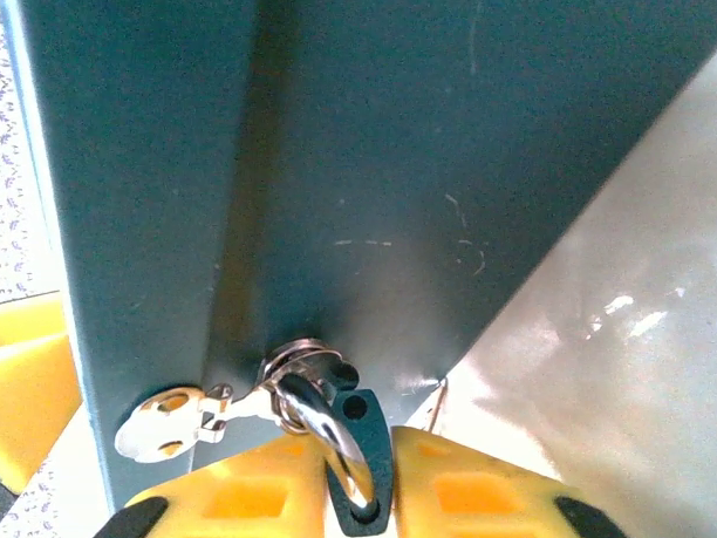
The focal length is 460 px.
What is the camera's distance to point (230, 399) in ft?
0.26

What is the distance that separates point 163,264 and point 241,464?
37 mm

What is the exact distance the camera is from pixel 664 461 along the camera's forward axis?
68 mm

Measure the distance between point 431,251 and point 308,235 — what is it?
0.85 inches

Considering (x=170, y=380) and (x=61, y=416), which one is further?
(x=61, y=416)

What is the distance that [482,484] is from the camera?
7.0 cm

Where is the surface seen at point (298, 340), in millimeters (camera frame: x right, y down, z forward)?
(-10, 12, 78)

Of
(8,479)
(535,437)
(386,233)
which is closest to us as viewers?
(386,233)

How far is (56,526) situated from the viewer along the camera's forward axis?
675 mm

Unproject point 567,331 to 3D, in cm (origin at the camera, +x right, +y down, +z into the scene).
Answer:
(3.7, 1.1, 8.1)

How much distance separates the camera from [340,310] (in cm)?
7.7

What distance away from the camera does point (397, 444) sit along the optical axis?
81mm

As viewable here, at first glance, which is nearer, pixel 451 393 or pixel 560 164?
pixel 560 164

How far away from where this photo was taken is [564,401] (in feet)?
0.27

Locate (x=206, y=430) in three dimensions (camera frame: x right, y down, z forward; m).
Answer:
(-0.026, 0.027, 0.078)

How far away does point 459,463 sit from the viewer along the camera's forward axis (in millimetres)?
73

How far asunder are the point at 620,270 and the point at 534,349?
0.078ft

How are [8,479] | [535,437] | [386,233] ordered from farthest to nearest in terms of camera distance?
[8,479]
[535,437]
[386,233]

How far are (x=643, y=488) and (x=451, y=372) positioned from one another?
0.159 ft

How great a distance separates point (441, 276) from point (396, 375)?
0.113 feet

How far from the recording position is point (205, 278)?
0.194 ft

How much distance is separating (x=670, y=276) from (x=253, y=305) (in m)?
0.06

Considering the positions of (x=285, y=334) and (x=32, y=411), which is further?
(x=32, y=411)
